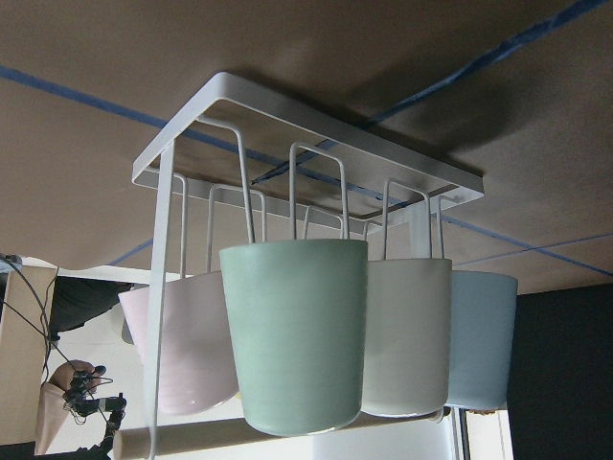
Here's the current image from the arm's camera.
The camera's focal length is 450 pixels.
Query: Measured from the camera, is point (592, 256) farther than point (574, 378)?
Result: no
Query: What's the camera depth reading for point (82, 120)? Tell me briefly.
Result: 25.5cm or so.
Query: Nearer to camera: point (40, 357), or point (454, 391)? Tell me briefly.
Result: Point (454, 391) sits closer.
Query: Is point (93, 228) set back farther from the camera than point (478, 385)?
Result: yes
